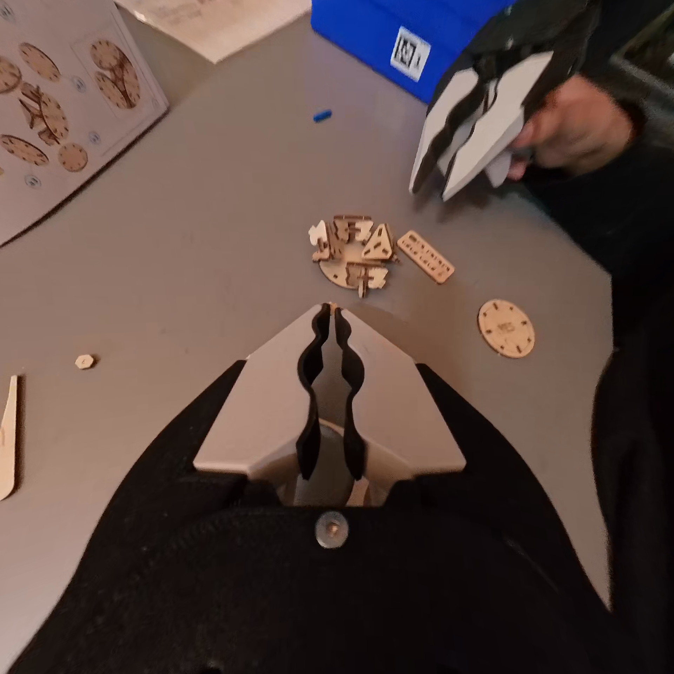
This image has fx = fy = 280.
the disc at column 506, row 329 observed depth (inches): 9.4
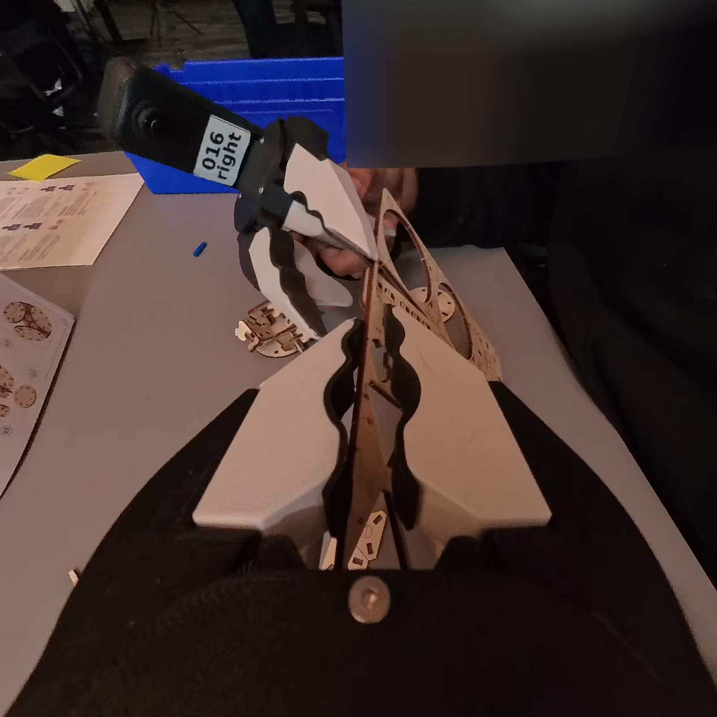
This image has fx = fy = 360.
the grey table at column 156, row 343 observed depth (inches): 13.7
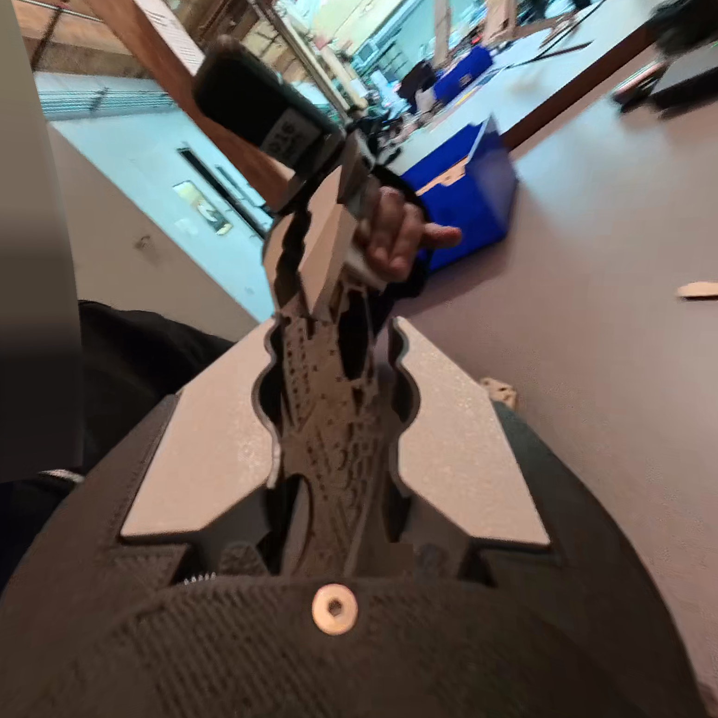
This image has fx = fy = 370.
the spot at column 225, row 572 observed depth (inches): 2.2
